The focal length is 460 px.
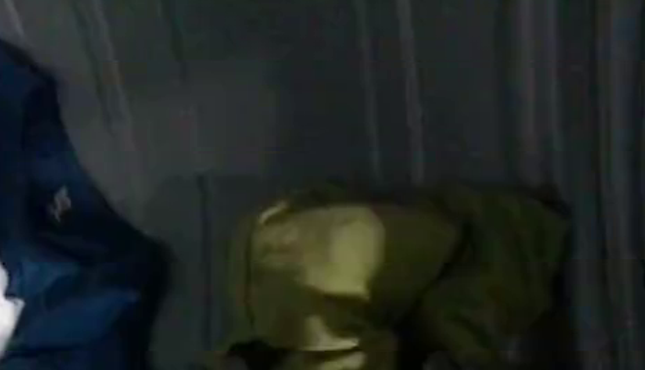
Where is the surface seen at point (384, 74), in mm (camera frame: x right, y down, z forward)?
(29, -51, 218)

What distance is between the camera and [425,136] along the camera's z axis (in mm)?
218

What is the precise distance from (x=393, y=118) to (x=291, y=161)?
53mm

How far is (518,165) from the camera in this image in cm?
21.2

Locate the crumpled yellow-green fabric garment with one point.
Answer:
[344,284]

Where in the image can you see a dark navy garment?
(25,214)

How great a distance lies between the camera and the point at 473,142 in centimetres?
21.5

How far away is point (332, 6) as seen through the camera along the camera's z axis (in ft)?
0.71

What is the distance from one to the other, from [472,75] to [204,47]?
12.9 cm

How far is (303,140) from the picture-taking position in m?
0.23

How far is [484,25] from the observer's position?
20.5cm

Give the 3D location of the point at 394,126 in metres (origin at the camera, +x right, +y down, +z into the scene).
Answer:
(0.034, -0.027, 0.221)

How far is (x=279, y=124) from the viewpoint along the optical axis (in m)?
0.23

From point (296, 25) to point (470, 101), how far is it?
8.9 centimetres

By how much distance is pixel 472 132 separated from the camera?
0.21 m
